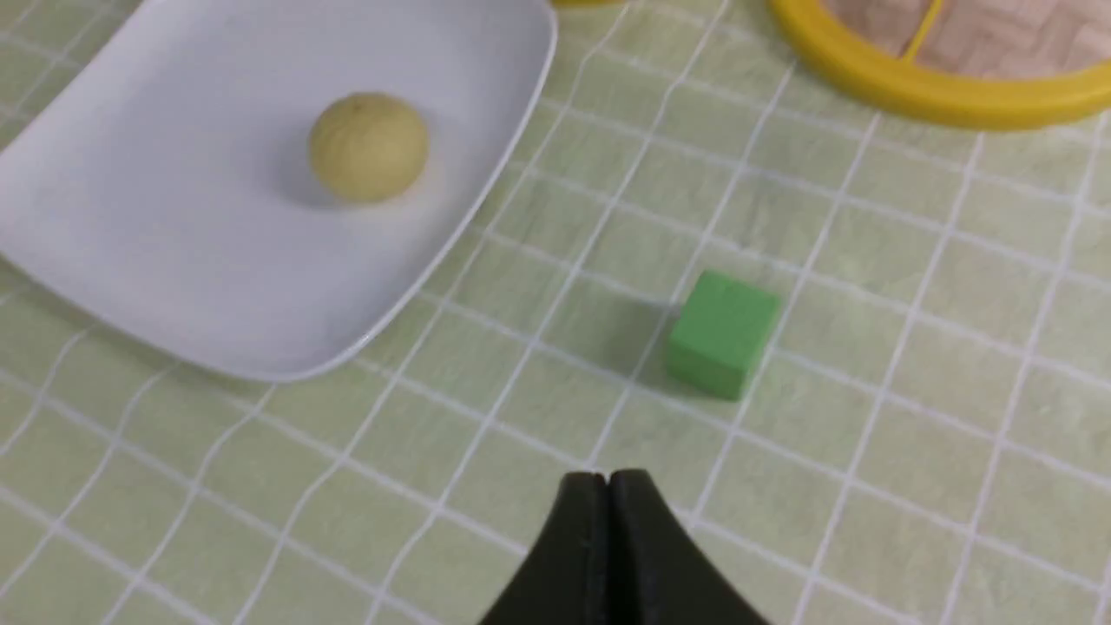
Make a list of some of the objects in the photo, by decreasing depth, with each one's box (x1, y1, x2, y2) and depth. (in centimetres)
white tray: [0, 0, 556, 381], 41.3 cm
yellow rimmed basket: [769, 0, 1111, 130], 38.6 cm
green block: [665, 271, 779, 400], 31.4 cm

